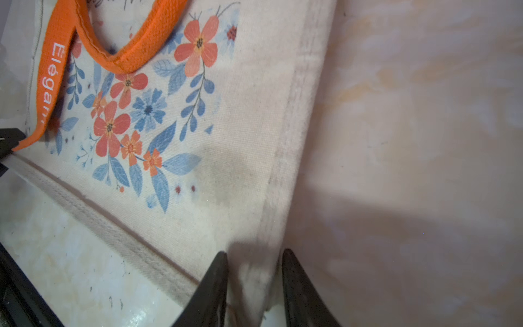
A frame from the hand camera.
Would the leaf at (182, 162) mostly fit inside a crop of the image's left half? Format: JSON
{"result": "yes"}
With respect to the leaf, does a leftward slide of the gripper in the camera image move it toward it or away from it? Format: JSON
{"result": "toward it"}
